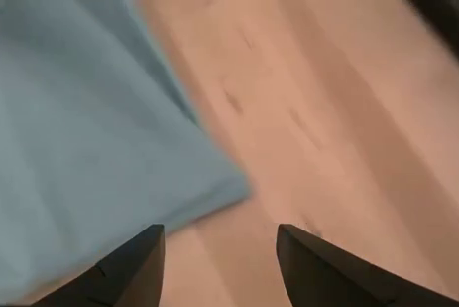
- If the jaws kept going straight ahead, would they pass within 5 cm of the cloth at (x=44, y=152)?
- No
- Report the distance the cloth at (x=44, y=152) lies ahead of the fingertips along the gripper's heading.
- 10.9 cm
